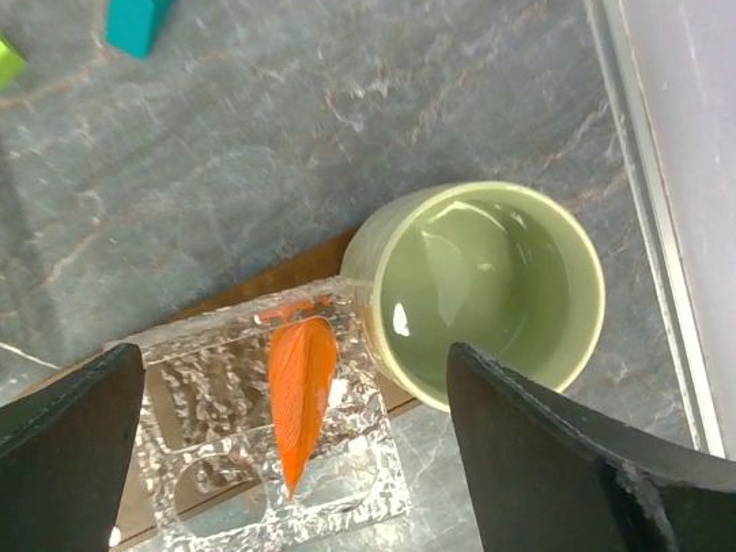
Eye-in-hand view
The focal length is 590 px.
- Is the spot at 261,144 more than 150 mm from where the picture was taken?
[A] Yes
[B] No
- [A]
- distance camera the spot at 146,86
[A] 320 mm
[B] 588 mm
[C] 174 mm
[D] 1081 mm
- [A]
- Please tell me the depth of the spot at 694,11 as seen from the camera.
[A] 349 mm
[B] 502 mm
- [A]
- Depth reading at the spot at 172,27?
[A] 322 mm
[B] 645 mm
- [A]
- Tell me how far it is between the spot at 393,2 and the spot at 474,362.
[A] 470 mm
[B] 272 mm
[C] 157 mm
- [B]
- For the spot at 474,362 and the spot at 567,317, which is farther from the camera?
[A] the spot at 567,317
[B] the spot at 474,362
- [A]
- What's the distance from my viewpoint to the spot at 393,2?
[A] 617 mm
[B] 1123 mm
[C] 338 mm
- [C]
